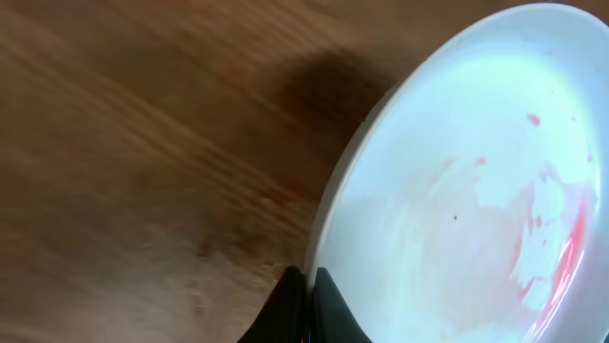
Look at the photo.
Can you measure the point at 191,96 to the point at 268,207 in centimetres? Round it. Digits only.

9

How far from the camera would you say the point at 373,14 is in centimetres? Round it. Digits only.

22

How far off is the point at 191,96 from whoever took this picture in centimetres? Round it. Digits only.

20

What's the camera's distance to the point at 264,151 in centimetres? Round it. Digits only.

21

